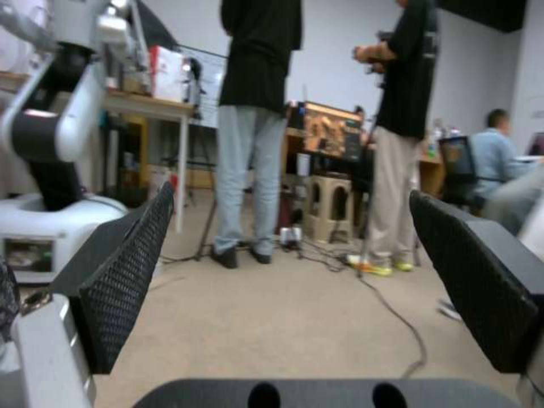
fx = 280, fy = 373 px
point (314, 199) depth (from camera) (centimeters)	216.1
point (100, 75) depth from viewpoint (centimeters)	116.4
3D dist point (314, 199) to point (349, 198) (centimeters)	28.4
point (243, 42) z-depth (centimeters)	127.7
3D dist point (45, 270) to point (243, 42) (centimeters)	104.8
